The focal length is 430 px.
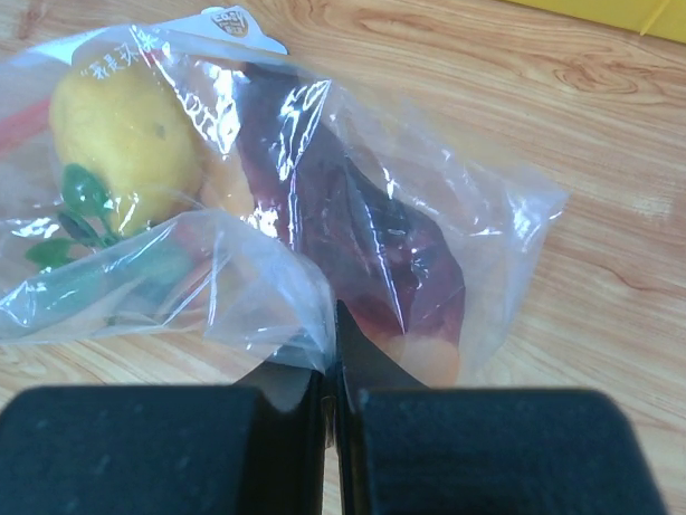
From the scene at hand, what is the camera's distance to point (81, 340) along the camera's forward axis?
9.34 inches

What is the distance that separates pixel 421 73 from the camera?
26.5 cm

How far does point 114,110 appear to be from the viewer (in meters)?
0.193

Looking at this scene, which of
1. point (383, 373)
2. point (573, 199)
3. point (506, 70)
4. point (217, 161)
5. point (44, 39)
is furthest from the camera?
point (44, 39)

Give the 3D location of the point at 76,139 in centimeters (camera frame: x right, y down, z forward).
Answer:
(-12.0, -5.3, 19.0)

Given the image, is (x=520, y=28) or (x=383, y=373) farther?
(x=520, y=28)

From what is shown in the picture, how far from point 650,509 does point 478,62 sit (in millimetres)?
278

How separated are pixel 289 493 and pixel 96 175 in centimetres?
18.2

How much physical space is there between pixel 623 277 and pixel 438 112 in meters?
0.134

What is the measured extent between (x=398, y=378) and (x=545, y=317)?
0.163m

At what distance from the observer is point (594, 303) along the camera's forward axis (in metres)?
0.219

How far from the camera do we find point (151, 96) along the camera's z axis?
20.3 cm

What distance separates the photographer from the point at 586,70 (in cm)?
25.5

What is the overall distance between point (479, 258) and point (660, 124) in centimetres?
13.0

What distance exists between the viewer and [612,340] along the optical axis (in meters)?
0.214

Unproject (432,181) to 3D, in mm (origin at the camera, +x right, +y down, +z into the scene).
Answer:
(49, -42, 240)

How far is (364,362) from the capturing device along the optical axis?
0.093 meters

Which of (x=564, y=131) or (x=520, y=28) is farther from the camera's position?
(x=520, y=28)

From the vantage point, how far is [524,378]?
213mm

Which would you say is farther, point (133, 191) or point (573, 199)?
point (573, 199)

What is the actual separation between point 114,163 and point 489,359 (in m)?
0.199

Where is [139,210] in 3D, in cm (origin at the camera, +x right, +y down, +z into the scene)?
(-9.2, -2.1, 19.3)

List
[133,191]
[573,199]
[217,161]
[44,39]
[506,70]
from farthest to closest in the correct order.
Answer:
[44,39]
[506,70]
[573,199]
[217,161]
[133,191]
